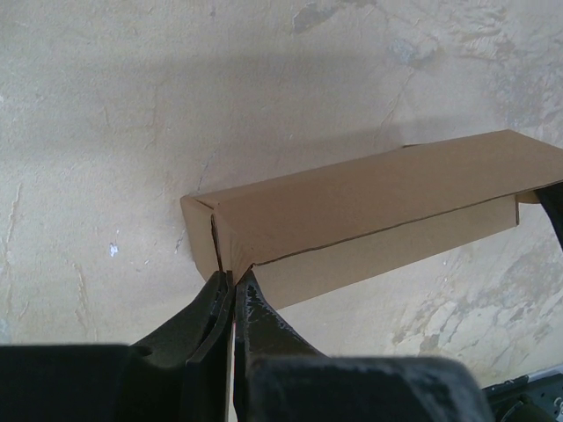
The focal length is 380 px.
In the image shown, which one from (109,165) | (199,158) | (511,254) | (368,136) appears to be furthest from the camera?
(511,254)

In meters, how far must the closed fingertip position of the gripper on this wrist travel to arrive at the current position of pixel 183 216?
0.11

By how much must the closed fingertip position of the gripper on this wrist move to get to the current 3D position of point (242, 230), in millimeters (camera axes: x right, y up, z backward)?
(2, 18, -6)

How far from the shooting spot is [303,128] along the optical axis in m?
0.26

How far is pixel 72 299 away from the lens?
0.23 metres

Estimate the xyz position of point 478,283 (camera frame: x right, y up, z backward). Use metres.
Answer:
(0.198, -0.073, -0.394)

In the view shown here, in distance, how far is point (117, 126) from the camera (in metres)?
0.21

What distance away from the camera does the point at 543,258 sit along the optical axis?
428 millimetres

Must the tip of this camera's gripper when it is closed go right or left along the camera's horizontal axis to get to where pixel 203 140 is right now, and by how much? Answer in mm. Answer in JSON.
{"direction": "left", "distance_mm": 31}

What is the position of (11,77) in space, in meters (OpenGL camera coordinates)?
(-0.140, 0.069, -0.185)

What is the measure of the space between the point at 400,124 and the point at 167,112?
0.575 feet

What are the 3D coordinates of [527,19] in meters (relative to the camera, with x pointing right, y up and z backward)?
(0.198, 0.154, -0.318)

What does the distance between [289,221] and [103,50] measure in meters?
0.14

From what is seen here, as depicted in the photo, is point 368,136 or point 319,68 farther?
point 368,136

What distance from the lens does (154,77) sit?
214mm

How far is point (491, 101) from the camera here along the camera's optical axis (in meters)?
0.33

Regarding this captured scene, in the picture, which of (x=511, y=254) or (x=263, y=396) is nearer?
(x=263, y=396)

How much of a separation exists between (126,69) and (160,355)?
187 mm

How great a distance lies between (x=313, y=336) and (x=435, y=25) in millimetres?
260

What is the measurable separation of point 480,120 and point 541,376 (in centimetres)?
37.3

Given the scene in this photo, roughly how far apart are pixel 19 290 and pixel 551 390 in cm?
60.9

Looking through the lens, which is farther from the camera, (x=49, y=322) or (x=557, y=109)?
(x=557, y=109)

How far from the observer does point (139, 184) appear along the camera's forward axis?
228 mm

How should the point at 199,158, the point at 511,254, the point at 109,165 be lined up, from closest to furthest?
the point at 109,165
the point at 199,158
the point at 511,254

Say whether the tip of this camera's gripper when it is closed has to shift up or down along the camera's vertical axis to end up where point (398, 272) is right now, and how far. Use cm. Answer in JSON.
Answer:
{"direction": "down", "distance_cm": 2.9}

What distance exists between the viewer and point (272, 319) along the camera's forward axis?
0.302 feet

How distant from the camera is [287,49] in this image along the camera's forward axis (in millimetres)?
242
